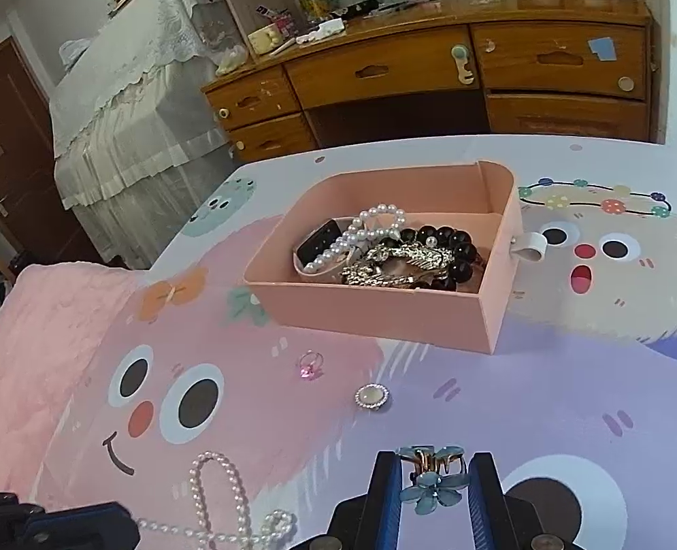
Q: In this picture, how far from the camera is the blue flower hair clip @ (x=431, y=483)? Measure in inches. Answer in JSON.
A: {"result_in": 4.5}
Q: From where the camera is, is the round pearl brooch @ (x=371, y=398) the more distant one compared to point (x=487, y=97)? Answer in JSON.
A: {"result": false}
Q: Checking: how far is point (x=535, y=337) from my camera right now? Measure in inches. Answer in JSON.
A: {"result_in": 8.6}
Q: Give me the range from the camera to the pink box @ (x=387, y=306). Measure in inches. Answer in JSON.
A: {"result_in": 9.3}
Q: Which is more close to camera, point (x=566, y=413) or the wooden dresser @ (x=435, y=75)? Answer in JSON.
A: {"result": "point (x=566, y=413)"}
Q: Estimate the distance between the camera and point (x=230, y=31). Measure in inches. Answer in JSON.
A: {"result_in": 50.7}
Q: Could you work out the distance between the pink box @ (x=387, y=306) and the wooden dresser @ (x=435, y=75)? Measure in inches. Answer in JSON.
A: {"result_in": 30.6}
Q: From the camera, how far is point (x=605, y=371)? Measure in inches. Answer in JSON.
A: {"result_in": 7.3}
